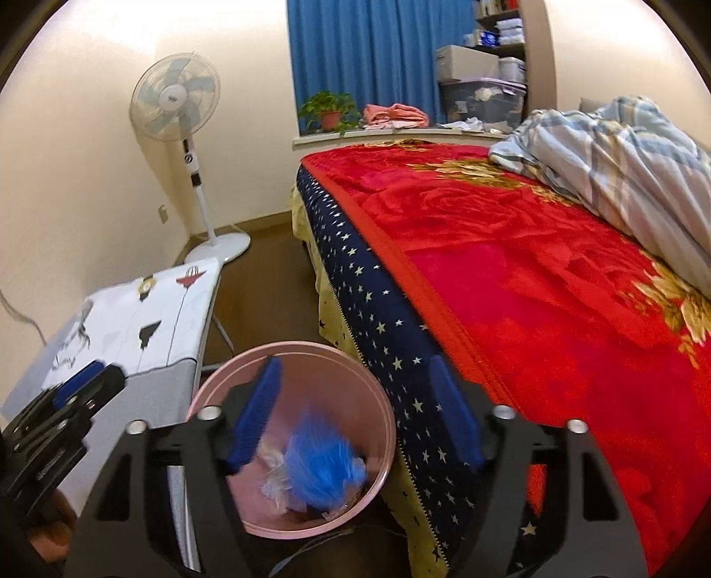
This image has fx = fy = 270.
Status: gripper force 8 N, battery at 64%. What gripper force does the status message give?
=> The gripper force is 8 N.
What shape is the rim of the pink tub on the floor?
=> The rim of the tub is round.
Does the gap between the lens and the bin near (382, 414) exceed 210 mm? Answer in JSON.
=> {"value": true}
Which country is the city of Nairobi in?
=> Nairobi is in Kenya.
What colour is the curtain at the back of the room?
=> Blue
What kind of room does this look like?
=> It looks like a bedroom with a large bed along one side.
